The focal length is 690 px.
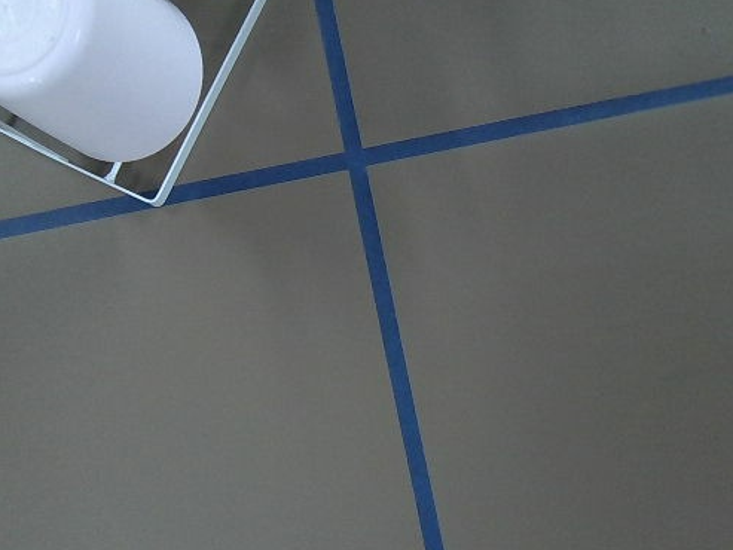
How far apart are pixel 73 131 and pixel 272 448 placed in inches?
7.83

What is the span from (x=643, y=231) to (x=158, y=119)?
0.27 metres

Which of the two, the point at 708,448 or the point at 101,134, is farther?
the point at 708,448

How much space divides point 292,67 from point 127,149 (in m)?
0.13

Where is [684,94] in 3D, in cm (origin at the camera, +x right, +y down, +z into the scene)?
(17.6, -10.0, 39.5)

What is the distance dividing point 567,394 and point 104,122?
27.3cm

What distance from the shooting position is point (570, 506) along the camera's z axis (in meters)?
0.38

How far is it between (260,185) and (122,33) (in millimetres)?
151

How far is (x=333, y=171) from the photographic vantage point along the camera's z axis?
0.38 meters

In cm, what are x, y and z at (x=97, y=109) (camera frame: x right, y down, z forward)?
(-9.6, -5.9, 24.3)

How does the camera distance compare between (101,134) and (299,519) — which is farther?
(299,519)

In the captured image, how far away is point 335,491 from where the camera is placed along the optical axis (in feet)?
1.22

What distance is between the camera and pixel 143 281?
37.3 centimetres

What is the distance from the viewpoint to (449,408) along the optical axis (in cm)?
37.9

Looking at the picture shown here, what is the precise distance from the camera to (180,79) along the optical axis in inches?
10.83

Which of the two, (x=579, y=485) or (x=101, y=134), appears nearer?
(x=101, y=134)

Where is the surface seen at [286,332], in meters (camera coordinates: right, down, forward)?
(-0.044, 0.031, 0.376)

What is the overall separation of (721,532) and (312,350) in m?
0.24

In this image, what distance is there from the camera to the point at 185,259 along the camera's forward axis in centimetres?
37.5

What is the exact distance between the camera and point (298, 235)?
379mm

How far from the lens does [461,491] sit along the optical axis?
1.238 feet
